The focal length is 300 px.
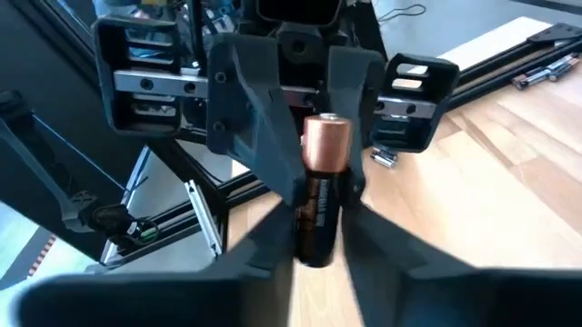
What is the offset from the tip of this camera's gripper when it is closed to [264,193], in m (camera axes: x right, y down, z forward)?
(-0.064, 0.045, 0.518)

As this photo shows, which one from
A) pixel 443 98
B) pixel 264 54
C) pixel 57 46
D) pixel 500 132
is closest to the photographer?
pixel 264 54

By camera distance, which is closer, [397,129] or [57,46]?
[397,129]

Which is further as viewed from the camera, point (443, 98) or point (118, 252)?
point (118, 252)

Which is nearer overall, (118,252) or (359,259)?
(359,259)

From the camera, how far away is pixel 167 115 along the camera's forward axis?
0.164 m

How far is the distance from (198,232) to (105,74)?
55.7 centimetres

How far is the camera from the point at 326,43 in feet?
0.536

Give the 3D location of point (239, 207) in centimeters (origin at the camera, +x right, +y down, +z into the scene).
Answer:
(-10.7, 9.5, 63.2)

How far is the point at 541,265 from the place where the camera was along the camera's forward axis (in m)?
0.322

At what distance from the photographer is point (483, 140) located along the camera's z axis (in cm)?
47.1

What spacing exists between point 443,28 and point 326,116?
9.825ft

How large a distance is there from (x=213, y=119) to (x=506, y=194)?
0.417 metres

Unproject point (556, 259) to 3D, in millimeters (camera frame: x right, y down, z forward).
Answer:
(290, 105, 320)

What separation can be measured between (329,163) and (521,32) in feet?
2.466

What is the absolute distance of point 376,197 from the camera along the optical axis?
0.489 m

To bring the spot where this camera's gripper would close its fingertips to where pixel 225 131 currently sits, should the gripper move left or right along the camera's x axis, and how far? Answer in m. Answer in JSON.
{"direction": "left", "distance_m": 0.042}

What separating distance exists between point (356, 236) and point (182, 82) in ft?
0.373

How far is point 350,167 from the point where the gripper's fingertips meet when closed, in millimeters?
24

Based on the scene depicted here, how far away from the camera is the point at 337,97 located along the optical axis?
0.128 metres

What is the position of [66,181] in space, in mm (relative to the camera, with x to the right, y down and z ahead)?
(-475, 39, 626)

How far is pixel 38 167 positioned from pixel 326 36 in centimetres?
67.3

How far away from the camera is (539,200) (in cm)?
37.0

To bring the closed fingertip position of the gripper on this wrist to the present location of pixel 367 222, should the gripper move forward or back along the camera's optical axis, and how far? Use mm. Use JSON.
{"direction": "back", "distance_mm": 26}

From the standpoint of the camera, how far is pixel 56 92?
247.2 centimetres

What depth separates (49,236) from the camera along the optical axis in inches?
109.88

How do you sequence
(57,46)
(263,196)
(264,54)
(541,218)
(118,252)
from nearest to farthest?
(264,54) → (541,218) → (57,46) → (263,196) → (118,252)
